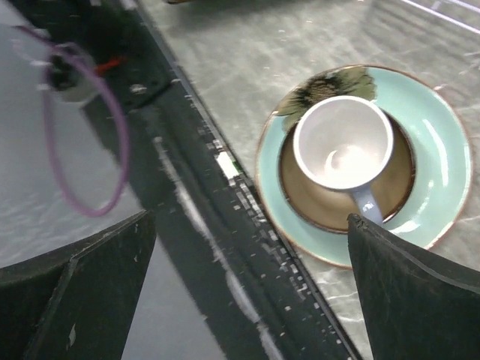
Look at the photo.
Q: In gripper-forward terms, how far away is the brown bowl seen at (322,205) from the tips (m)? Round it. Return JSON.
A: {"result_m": 0.08}
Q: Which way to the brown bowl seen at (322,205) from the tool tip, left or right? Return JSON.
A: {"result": "right"}
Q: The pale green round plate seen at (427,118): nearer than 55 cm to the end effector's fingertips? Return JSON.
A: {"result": true}
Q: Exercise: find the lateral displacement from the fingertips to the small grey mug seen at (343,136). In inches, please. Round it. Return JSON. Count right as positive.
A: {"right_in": 3}
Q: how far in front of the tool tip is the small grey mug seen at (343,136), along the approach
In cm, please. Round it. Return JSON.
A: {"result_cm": 13}
